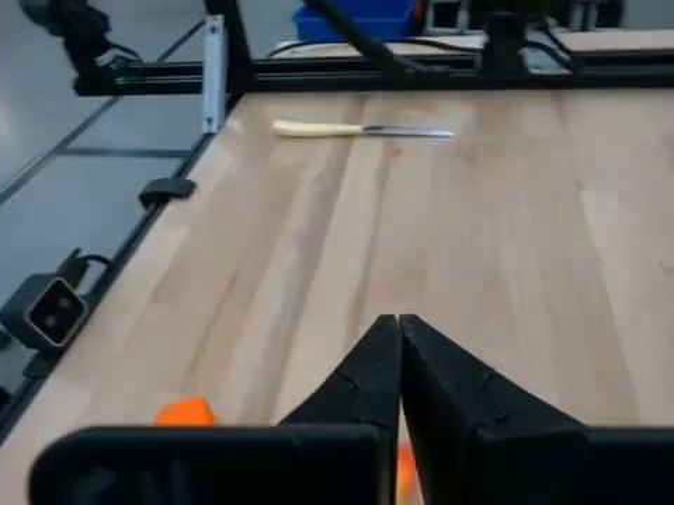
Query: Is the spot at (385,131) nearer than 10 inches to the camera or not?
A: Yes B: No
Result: B
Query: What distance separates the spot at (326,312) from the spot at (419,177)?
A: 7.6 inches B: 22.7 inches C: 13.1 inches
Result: A
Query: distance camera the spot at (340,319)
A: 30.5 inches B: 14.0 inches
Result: B
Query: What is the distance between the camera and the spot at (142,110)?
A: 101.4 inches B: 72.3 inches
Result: A
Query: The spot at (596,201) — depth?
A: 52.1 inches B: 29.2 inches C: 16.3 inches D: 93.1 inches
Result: C
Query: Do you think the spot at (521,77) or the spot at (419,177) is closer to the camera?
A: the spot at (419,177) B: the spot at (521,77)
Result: A
